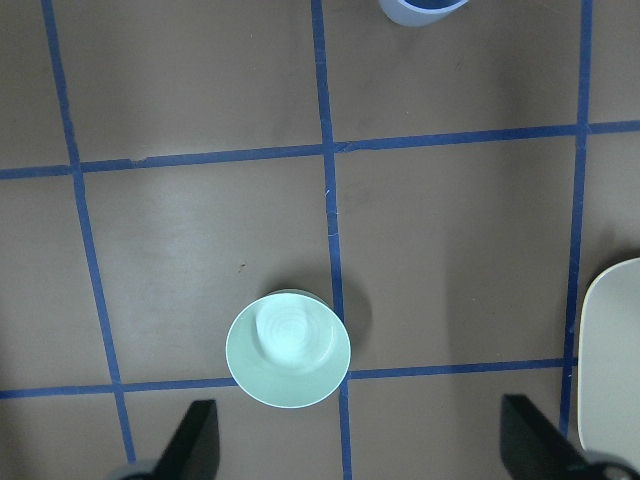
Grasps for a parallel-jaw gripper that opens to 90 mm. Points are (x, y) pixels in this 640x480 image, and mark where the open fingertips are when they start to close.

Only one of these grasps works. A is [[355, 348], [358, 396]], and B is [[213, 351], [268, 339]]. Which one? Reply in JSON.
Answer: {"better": "B", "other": "finger_hits_object"}

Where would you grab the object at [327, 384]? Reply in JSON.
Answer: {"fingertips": [[305, 359], [366, 353]]}

